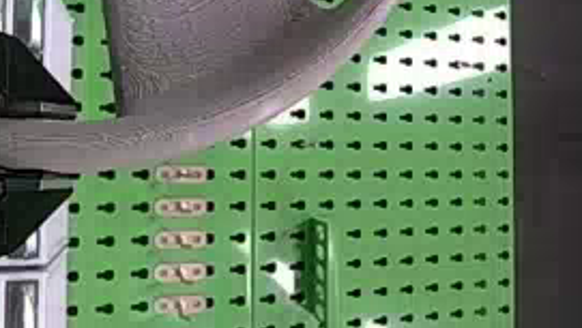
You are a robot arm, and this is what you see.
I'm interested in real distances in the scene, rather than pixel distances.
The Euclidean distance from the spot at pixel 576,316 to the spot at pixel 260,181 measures 29.1 inches.
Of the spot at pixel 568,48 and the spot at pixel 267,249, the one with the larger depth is the spot at pixel 568,48.
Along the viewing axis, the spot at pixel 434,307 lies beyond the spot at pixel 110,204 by 5.7 inches.
